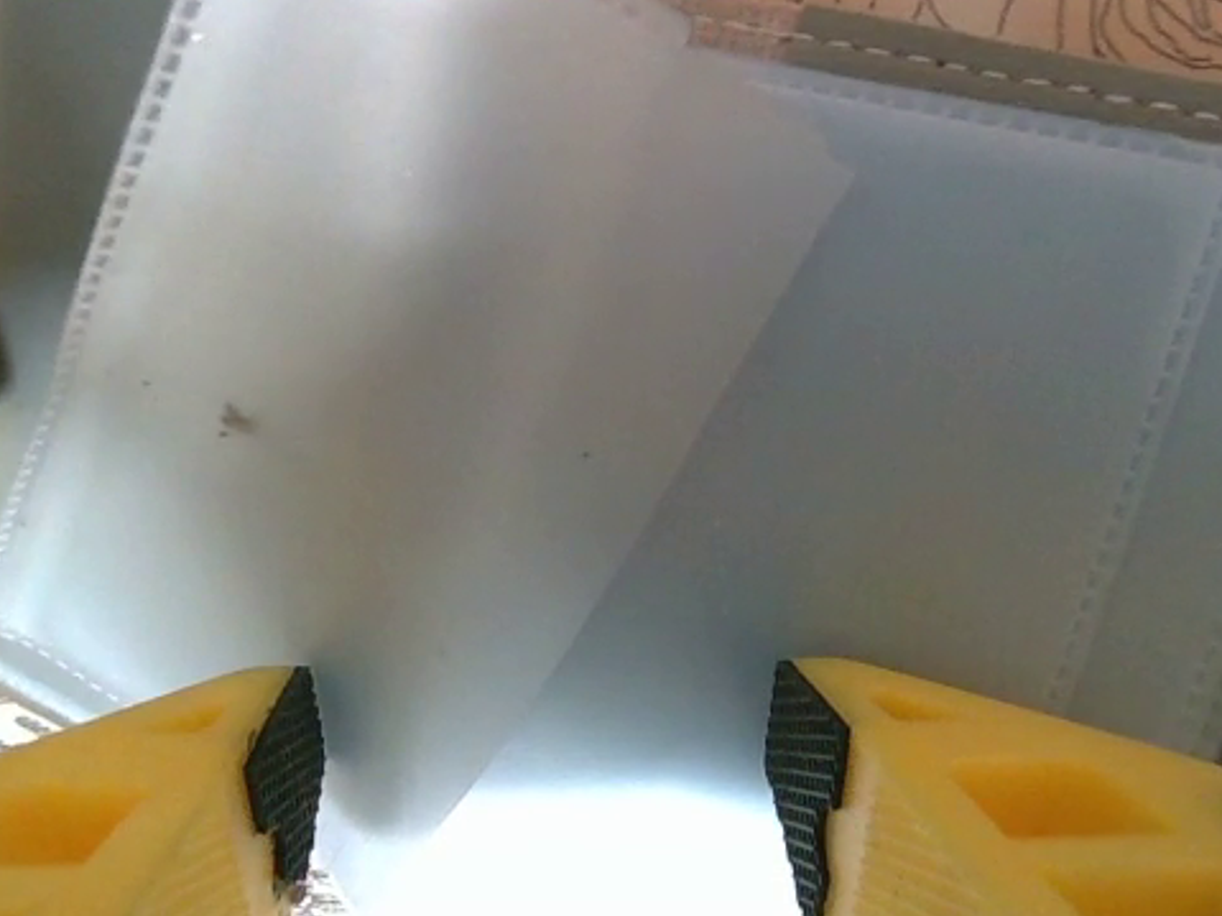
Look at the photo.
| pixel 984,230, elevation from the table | 0.000 meters |
